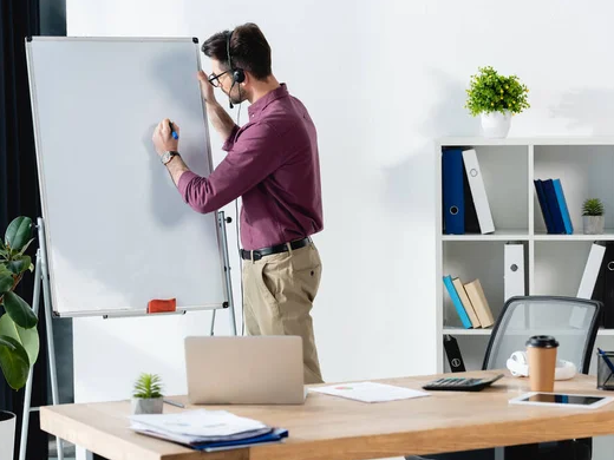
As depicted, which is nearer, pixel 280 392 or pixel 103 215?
pixel 280 392

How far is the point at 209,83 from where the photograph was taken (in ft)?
18.3

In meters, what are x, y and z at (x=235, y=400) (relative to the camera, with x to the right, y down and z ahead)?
(-0.15, 0.37, 3.41)

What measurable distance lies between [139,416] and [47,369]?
4595 mm

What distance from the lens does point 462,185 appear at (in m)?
6.51

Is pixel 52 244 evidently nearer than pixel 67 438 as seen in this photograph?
No

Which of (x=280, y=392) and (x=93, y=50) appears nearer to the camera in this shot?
(x=280, y=392)

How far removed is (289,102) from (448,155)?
1.37m

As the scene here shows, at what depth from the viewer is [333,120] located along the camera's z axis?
22.8 feet

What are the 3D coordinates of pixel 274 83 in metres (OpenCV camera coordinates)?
(-0.11, -0.50, 5.38)

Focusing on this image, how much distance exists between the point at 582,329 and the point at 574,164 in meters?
2.21

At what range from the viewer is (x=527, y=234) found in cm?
654

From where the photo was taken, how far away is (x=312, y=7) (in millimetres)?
6941

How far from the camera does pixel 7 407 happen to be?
6.85m

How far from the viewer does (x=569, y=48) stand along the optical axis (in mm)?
6896

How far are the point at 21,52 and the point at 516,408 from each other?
4.22 metres

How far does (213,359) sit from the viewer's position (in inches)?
133

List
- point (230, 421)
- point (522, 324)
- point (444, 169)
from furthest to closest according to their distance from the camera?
point (444, 169)
point (522, 324)
point (230, 421)

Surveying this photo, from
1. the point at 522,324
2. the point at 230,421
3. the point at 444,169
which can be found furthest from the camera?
the point at 444,169

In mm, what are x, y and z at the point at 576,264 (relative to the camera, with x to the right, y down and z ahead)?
(1177, 152, 6884)

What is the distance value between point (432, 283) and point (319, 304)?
1.69ft

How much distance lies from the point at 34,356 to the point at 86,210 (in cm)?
75

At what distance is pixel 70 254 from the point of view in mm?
5365
